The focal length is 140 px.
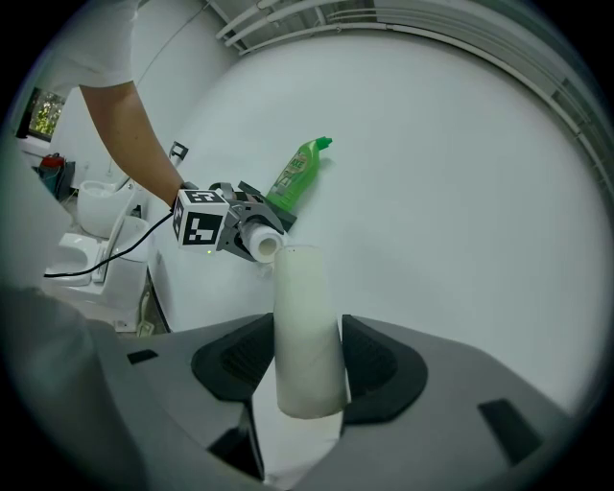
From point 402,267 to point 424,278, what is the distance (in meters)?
0.057

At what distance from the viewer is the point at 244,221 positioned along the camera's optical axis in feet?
0.803

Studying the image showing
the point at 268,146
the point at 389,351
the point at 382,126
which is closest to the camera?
the point at 389,351

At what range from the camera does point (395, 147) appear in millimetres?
307

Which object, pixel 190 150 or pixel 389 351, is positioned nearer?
pixel 389 351

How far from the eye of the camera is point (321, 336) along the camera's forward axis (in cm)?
8.4

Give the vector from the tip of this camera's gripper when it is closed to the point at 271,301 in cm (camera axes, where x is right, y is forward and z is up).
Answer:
(-9.9, 28.1, -11.2)

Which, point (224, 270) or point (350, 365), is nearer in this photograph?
point (350, 365)

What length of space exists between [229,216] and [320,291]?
0.194m

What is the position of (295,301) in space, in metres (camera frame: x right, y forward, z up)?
(-0.009, 0.095, -0.040)

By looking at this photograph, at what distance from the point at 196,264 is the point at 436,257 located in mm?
834

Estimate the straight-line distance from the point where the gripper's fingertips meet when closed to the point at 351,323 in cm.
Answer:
4.2

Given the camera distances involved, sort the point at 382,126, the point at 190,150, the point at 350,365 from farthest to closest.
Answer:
the point at 190,150
the point at 382,126
the point at 350,365

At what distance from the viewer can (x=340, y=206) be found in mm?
347

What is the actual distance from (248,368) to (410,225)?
0.359 metres

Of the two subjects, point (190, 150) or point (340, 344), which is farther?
point (190, 150)

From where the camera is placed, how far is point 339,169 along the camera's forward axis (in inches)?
14.10

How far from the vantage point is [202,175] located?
617 millimetres

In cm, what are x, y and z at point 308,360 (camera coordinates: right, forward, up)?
(0.0, 7.5, -7.2)

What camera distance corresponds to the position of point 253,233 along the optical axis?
25.8 centimetres

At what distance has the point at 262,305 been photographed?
1.300ft

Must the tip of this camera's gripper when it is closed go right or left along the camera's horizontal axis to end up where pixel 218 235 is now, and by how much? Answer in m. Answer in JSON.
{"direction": "left", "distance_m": 0.130}

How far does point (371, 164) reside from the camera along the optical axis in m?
0.327

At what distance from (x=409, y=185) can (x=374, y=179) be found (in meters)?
0.085

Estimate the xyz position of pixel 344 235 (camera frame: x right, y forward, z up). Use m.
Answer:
(0.086, 0.336, 0.019)

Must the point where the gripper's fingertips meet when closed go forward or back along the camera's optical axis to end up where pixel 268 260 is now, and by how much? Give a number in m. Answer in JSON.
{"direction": "forward", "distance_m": 0.175}

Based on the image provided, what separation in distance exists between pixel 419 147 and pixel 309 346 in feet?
1.569
